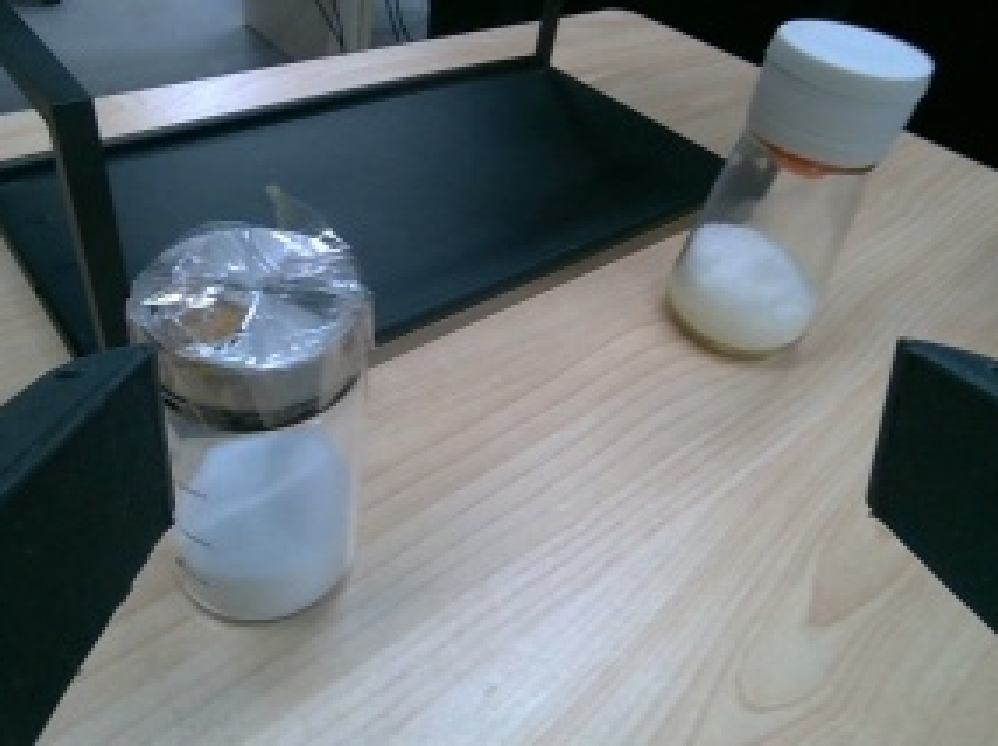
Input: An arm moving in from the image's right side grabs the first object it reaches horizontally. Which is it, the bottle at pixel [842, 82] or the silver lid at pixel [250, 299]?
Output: the bottle
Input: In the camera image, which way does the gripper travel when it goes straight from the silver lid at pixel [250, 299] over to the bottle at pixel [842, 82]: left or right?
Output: right
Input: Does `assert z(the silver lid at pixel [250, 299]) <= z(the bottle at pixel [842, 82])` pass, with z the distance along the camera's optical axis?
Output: yes
